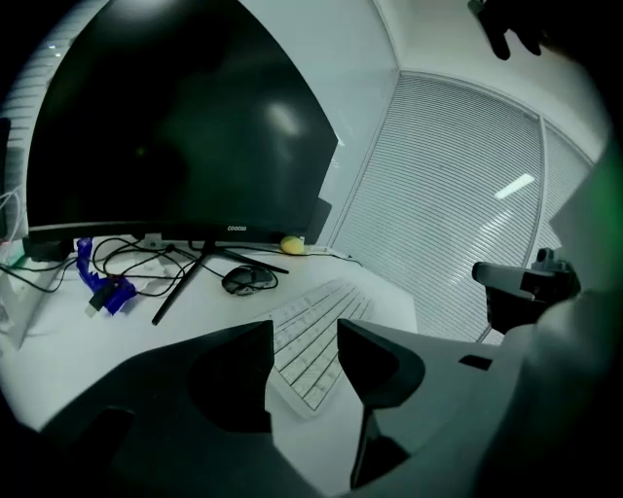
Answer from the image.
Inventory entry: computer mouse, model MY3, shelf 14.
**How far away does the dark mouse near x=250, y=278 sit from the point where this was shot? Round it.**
approx. 11 inches

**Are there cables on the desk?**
Yes, several dark ones.

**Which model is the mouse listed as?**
MY3

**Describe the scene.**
A wide-angle view shows a white desk with a large dark monitor, a keyboard, a mouse and tangled cables. Dark gripper jaws reach in from the bottom of the picture. Closed blinds cover the area to the right of the desk.

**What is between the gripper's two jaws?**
A white keyboard.

